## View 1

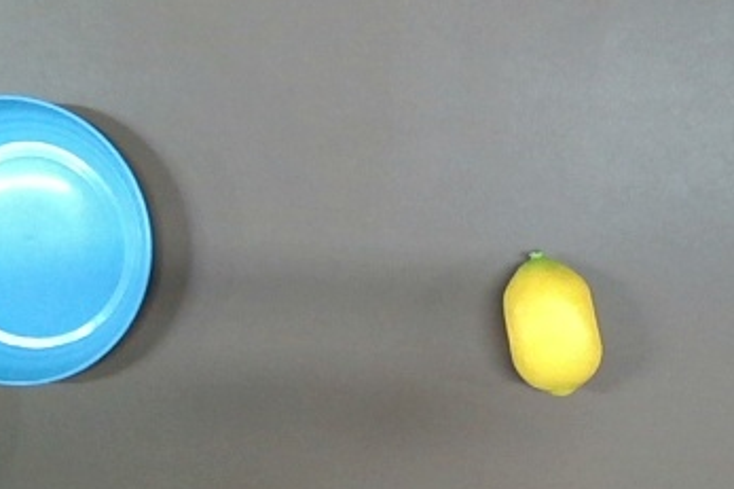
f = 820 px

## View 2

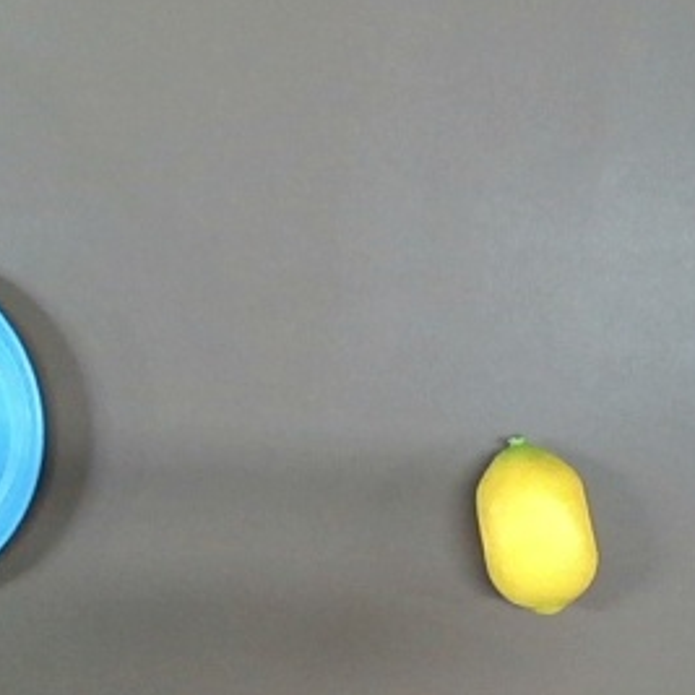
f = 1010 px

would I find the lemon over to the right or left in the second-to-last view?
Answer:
Right
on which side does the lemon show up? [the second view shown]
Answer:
Right
